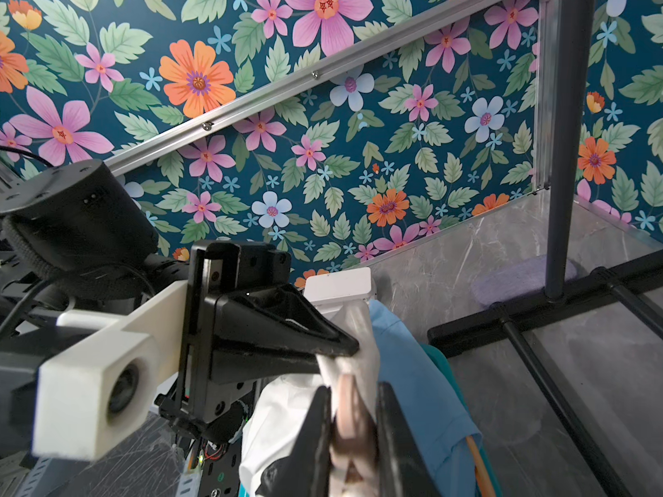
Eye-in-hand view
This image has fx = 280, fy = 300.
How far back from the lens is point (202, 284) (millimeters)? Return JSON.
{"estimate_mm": 173}
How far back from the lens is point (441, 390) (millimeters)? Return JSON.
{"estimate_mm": 287}
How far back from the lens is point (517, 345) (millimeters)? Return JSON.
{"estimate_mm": 379}
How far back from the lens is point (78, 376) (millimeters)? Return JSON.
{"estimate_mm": 96}
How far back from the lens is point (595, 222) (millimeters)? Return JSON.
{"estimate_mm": 499}
